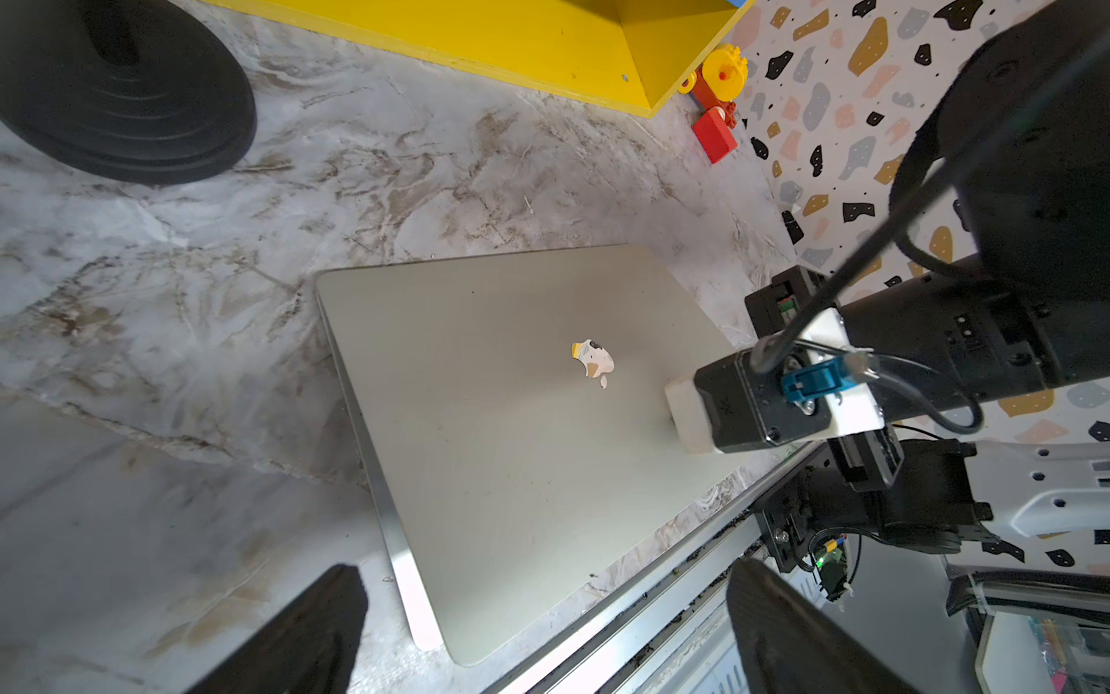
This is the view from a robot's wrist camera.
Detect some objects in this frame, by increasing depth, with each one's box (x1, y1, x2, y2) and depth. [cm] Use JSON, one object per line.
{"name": "yellow box", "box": [209, 0, 756, 117], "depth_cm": 47.6}
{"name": "yellow toy", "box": [702, 44, 749, 102], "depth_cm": 51.8}
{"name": "red toy block", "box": [693, 106, 738, 164], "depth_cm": 52.4}

